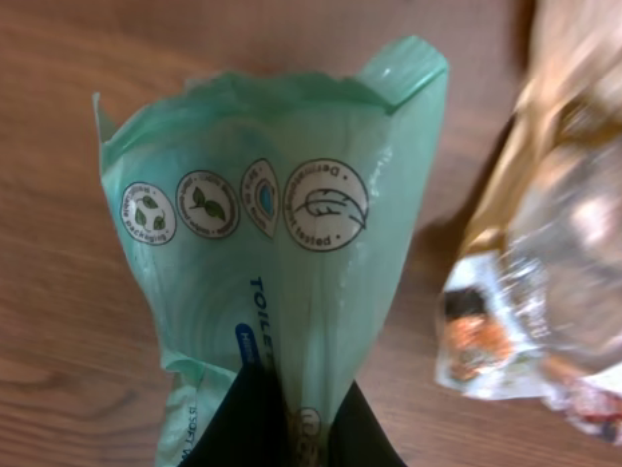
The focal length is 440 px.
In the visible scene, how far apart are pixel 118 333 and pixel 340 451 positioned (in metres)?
0.181

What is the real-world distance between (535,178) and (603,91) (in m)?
0.037

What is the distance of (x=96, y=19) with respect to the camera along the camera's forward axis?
0.597ft

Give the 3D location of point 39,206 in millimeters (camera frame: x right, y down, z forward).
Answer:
(-128, -13, 199)

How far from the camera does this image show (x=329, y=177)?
0.217 feet

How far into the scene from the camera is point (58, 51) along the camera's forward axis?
7.27 inches

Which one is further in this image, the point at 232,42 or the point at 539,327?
the point at 232,42

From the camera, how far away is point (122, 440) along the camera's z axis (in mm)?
223

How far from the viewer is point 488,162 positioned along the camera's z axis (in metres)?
0.193

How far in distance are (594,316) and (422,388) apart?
0.284ft

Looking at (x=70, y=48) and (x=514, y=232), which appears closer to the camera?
(x=514, y=232)

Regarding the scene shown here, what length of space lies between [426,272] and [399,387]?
6.0 cm

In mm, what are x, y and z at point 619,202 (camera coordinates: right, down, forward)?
(110, -11, 157)

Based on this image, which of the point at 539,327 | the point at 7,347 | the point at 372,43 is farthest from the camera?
the point at 7,347

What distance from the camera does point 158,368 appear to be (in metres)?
0.215

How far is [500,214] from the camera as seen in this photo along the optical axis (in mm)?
172

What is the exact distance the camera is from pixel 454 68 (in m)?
0.185

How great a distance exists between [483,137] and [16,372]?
0.836 feet

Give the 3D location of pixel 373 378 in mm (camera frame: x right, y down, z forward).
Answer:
(31, 71, 214)

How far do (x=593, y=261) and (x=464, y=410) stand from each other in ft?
0.330

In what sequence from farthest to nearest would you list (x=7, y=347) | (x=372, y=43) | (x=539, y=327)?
1. (x=7, y=347)
2. (x=372, y=43)
3. (x=539, y=327)

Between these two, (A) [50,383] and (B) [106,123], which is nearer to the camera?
(B) [106,123]

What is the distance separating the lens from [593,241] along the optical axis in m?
0.159
